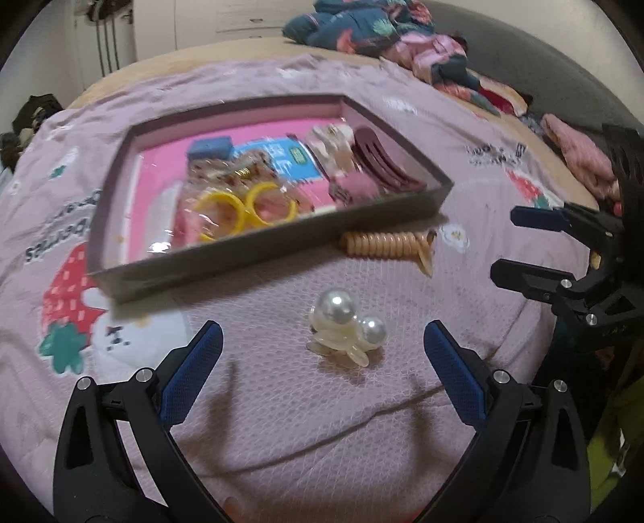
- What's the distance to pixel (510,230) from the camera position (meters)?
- about 0.228 m
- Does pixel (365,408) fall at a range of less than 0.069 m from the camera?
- nope
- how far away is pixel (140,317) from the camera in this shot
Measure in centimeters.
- about 12.7 cm
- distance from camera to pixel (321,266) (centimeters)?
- about 17.1 cm
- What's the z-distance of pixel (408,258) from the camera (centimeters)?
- about 18.7 cm
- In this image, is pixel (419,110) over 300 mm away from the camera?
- yep
